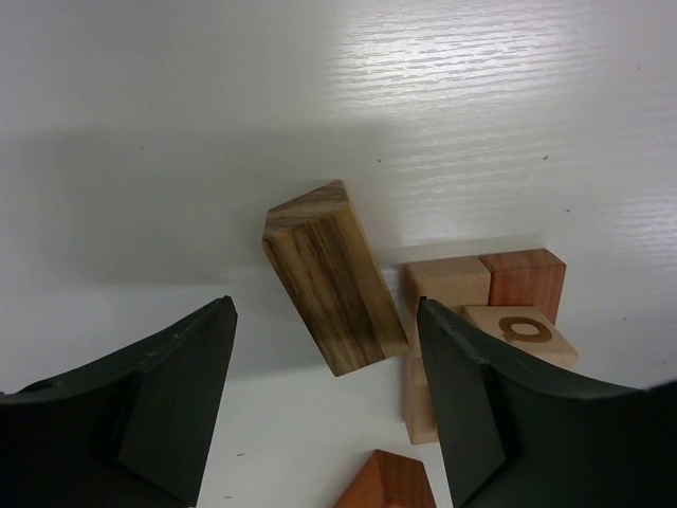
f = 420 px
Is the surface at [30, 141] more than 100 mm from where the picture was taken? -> yes
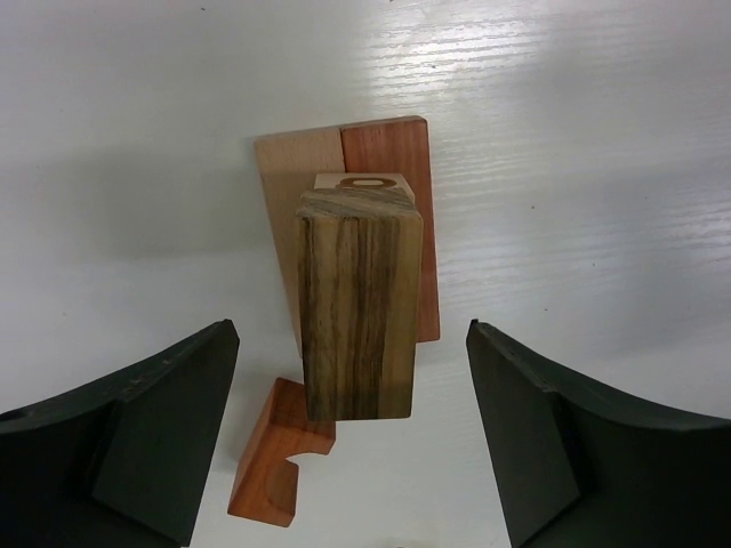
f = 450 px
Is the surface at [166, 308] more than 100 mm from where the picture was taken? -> yes
